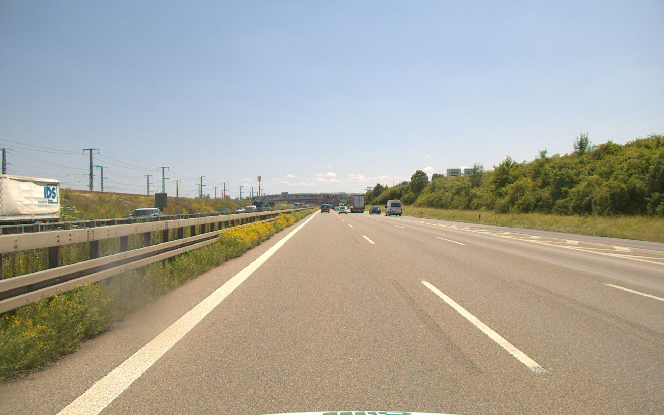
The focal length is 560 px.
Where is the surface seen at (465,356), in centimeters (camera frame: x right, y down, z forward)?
(130, 147, 565)

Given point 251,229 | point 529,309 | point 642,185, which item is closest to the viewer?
point 529,309

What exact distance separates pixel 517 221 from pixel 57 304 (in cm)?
4491

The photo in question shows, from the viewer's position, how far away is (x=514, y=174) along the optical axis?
229 ft

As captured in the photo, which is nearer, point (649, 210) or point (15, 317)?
point (15, 317)

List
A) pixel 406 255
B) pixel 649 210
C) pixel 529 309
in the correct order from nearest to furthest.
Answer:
pixel 529 309
pixel 406 255
pixel 649 210

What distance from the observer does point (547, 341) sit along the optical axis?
6305mm

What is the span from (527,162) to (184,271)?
2713 inches

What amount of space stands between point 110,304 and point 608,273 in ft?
36.0

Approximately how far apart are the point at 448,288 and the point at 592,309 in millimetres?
2651

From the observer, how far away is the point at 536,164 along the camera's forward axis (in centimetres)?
6534

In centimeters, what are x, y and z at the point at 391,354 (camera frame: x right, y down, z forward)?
(55, 146, 570)

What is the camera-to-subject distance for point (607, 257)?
16.8 m

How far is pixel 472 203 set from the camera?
78460 millimetres

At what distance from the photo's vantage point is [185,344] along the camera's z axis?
19.7 feet

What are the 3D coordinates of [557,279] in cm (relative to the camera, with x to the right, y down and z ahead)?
(460, 151, 1165)

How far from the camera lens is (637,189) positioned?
1546 inches

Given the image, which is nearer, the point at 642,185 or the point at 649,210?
the point at 649,210

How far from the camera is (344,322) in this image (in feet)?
23.7

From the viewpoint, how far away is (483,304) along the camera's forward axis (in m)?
8.61

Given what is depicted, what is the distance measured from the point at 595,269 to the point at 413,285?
5.42 metres

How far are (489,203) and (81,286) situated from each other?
70.1 m
